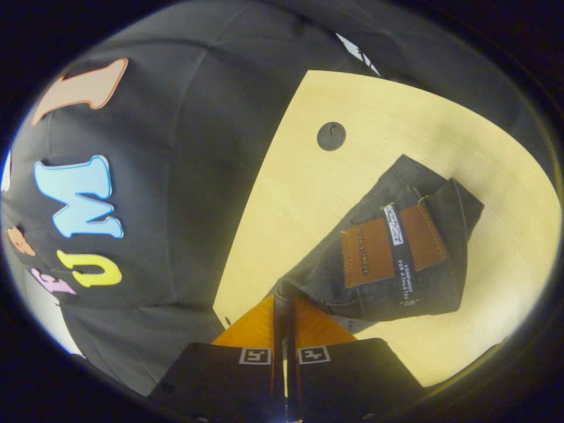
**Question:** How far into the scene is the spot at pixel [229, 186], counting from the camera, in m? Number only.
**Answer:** 0.569

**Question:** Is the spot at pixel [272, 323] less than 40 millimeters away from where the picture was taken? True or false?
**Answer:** False

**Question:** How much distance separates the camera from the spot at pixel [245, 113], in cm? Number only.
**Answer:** 42.9

